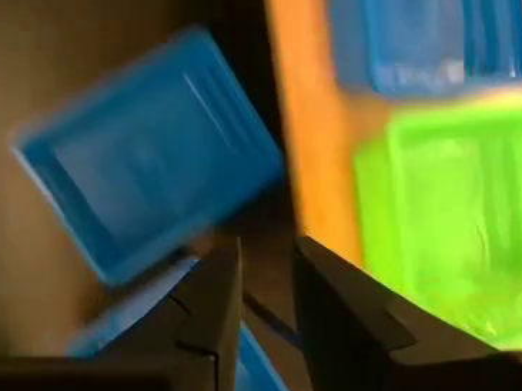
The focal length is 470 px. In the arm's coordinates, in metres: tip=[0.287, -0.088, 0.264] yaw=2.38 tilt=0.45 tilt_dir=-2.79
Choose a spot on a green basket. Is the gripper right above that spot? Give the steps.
Green basket: pixel (509, 197)
Going straight down, the gripper lands at: (181, 225)
Error right in the picture ≈ 0.184 m
Error up in the picture ≈ 0.020 m
Picture right, in the arm's axes = (cos(yaw), sin(yaw)) = (cos(2.38), sin(2.38)) = (-0.724, 0.690)
Picture up, in the arm's axes = (-sin(yaw), cos(yaw)) = (-0.690, -0.724)
Move = error right × picture right + error up × picture up = 0.184 × (-0.724, 0.690) + 0.020 × (-0.690, -0.724) = (-0.147, 0.112) m
New position = tip + move = (0.287, -0.088) + (-0.147, 0.112) = (0.140, 0.024) m
Distance to move = √((-0.147)² + 0.112²) = 0.185 m
Lined up (within 0.02 m)? 0.185 ≥ 0.02, so no
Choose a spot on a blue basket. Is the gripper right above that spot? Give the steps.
Blue basket: pixel (481, 7)
Going straight down, the gripper lands at: (181, 225)
Error right in the picture ≈ 0.158 m
Error up in the picture ≈ 0.127 m
Picture right, in the arm's axes = (cos(yaw), sin(yaw)) = (cos(2.38), sin(2.38)) = (-0.724, 0.690)
Picture up, in the arm's axes = (-sin(yaw), cos(yaw)) = (-0.690, -0.724)
Move = error right × picture right + error up × picture up = 0.158 × (-0.724, 0.690) + 0.127 × (-0.690, -0.724) = (-0.202, 0.017) m
New position = tip + move = (0.287, -0.088) + (-0.202, 0.017) = (0.085, -0.071) m
Distance to move = √((-0.202)² + 0.017²) = 0.203 m
Lined up (within 0.02 m)? 0.203 ≥ 0.02, so no
